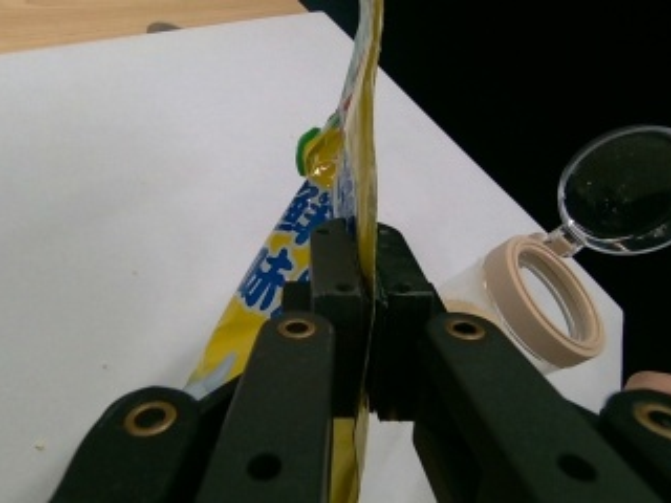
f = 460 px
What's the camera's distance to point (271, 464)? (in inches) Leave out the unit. 2.0
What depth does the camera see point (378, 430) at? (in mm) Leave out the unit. 265
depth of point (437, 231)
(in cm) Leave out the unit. 41.9
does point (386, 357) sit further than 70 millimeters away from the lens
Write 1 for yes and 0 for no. 1
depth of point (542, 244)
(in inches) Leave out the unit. 11.7
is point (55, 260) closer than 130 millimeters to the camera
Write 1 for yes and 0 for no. 0
